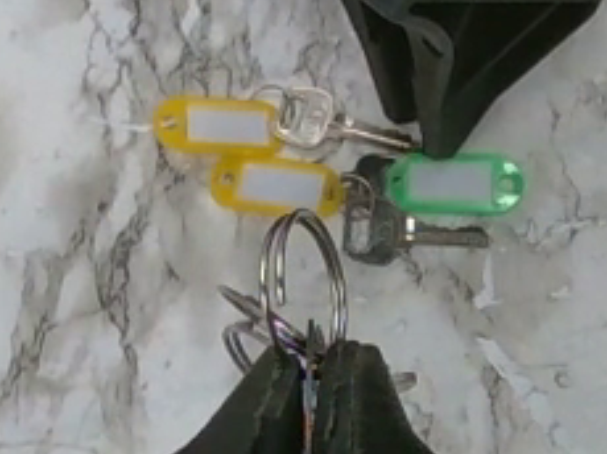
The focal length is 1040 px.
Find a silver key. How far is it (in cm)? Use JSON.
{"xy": [310, 122], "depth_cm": 37.9}
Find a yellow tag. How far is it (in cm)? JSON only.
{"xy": [191, 122], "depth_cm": 37.0}
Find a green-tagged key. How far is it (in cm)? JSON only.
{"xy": [479, 186], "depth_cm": 36.9}
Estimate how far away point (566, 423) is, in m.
0.349
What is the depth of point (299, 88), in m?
0.385
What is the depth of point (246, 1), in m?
0.395
